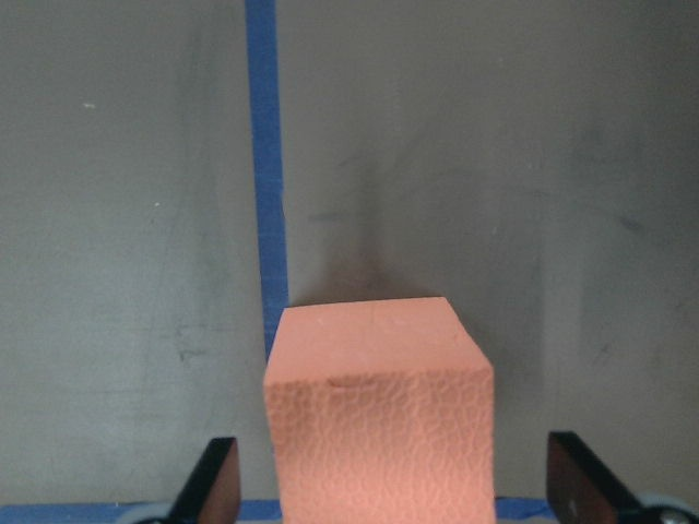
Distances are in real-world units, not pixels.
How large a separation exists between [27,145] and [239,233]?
0.08m

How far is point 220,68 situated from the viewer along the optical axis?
6.72 inches

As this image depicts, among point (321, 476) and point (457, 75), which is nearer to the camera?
point (321, 476)

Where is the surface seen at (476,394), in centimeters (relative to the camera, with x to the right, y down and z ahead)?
(3.2, 3.4, 12.9)

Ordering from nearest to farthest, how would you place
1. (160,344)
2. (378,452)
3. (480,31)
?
(378,452), (480,31), (160,344)

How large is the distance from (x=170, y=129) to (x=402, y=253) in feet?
0.30

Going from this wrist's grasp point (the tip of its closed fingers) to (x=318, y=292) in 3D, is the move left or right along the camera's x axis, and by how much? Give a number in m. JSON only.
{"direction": "left", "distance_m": 0.024}

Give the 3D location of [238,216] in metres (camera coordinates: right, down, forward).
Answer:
(-0.041, -0.016, 0.182)

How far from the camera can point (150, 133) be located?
17.5 centimetres

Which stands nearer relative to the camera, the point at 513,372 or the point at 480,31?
the point at 480,31

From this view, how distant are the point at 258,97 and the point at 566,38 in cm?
10.6

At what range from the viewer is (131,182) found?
0.587 ft

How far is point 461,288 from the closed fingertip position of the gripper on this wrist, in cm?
6.3

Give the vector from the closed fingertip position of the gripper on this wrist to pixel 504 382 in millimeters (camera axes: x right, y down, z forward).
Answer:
(48, -10, 38)

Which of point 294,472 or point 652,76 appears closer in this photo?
point 294,472

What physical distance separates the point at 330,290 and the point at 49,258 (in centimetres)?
10.3

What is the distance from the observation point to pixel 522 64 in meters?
0.17

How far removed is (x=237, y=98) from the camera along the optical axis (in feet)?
0.57

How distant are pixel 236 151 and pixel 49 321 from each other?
96 millimetres

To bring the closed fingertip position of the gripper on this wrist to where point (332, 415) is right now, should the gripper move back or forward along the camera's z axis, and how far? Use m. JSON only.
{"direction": "back", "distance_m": 0.030}

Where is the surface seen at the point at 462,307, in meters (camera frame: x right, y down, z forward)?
(0.042, 0.017, 0.191)

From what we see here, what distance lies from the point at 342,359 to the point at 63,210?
11.8 cm

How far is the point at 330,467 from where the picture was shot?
0.438ft

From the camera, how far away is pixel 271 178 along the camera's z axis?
0.18m

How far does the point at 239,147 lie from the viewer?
17.7cm

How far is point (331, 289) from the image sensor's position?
0.19 m

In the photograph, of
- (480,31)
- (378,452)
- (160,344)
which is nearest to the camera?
(378,452)
